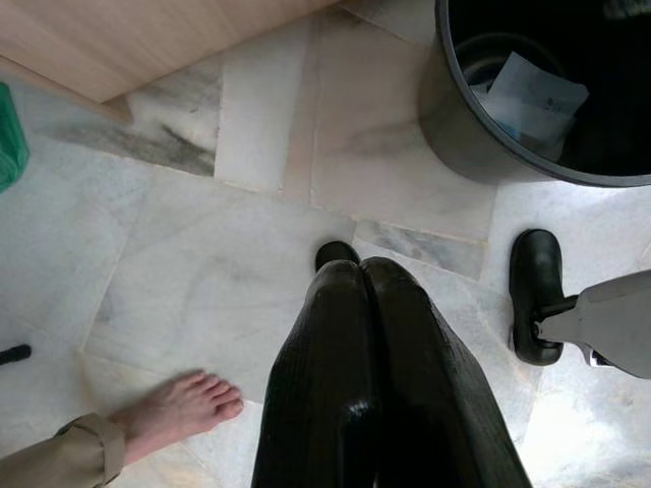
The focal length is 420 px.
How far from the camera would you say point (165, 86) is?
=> Approx. 632mm.
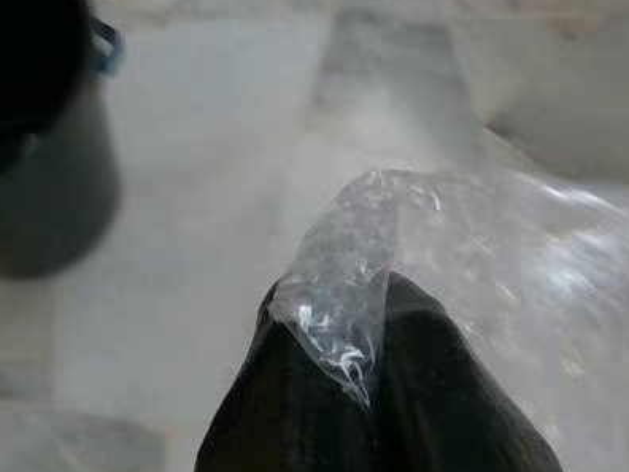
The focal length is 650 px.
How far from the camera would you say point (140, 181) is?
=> Approx. 776mm.
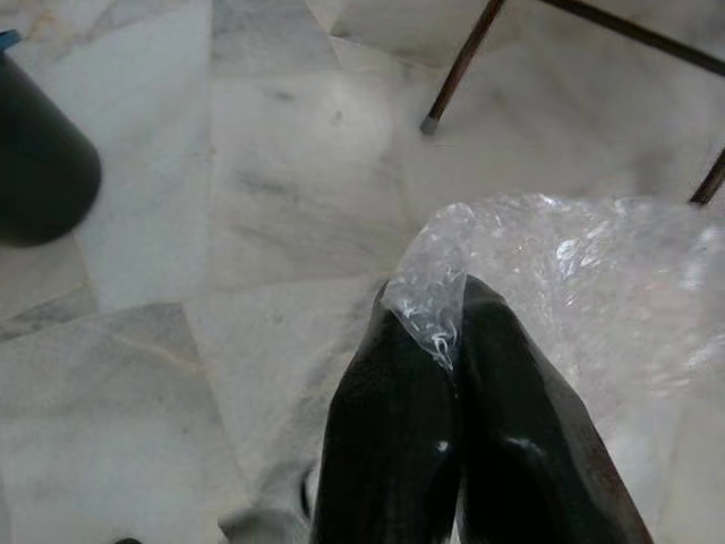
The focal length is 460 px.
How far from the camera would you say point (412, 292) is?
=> Approx. 73mm.
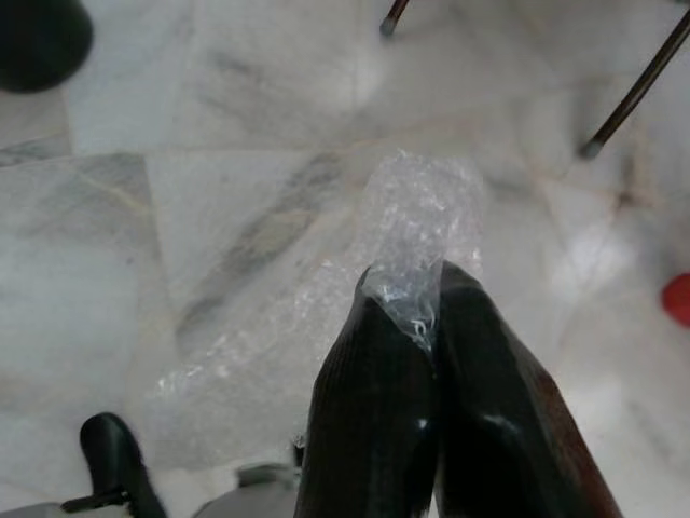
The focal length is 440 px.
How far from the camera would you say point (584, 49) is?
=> Approx. 843mm.
